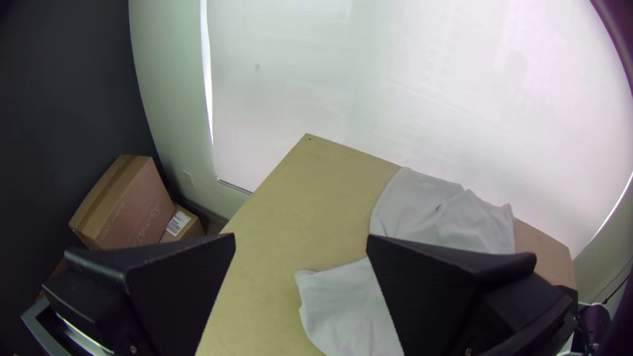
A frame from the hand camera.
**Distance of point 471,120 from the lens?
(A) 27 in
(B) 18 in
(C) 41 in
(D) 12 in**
(B)

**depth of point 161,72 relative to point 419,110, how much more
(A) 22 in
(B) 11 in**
(B)

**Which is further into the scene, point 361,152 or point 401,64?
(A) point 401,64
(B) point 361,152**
(B)

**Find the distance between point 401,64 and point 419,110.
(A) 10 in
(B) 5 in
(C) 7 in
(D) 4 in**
(B)

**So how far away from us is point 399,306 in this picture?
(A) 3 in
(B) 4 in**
(A)

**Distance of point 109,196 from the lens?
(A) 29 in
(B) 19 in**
(A)

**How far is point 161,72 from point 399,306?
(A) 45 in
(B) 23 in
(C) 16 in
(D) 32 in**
(A)

